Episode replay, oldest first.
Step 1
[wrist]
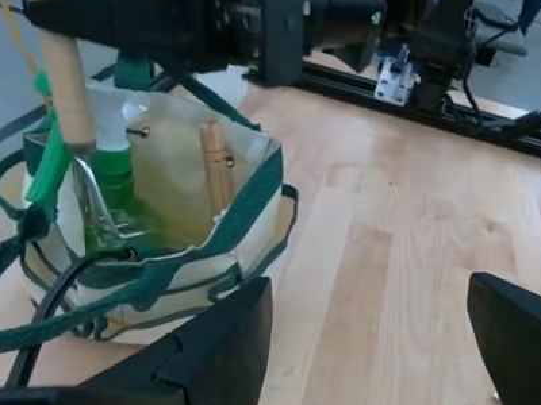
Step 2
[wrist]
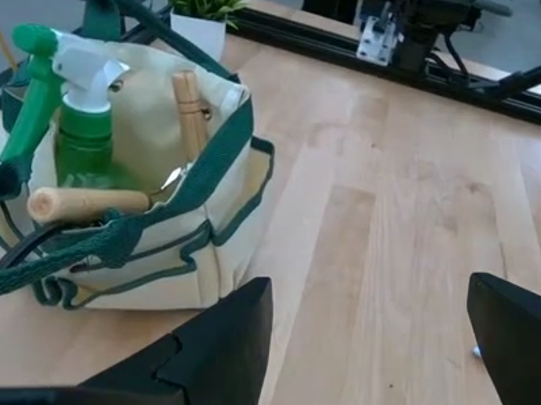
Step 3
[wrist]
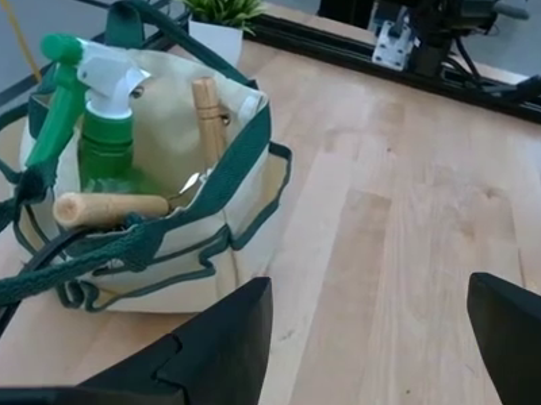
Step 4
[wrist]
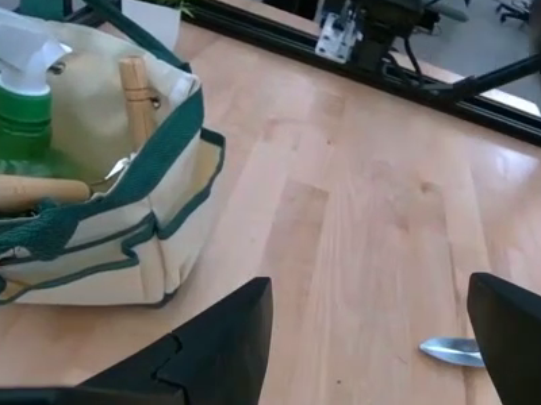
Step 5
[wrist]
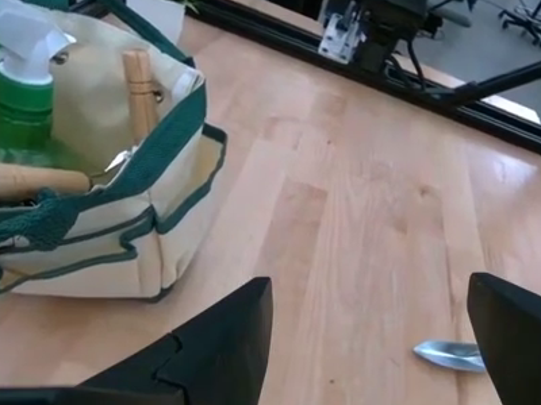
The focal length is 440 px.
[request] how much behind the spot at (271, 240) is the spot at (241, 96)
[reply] About 16.0 centimetres.
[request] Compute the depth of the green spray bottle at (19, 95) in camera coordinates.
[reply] About 27.3 centimetres.
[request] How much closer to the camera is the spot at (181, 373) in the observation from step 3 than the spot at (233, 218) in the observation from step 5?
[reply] 34.8 centimetres.
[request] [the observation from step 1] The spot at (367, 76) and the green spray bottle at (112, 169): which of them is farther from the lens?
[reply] The spot at (367, 76).
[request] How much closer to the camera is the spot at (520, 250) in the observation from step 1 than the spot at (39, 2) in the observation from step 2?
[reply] 219.4 centimetres.
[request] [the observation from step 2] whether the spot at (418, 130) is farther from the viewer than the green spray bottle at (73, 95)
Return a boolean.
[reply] True
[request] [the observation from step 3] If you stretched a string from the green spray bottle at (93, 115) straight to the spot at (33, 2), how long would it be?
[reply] About 295.2 centimetres.
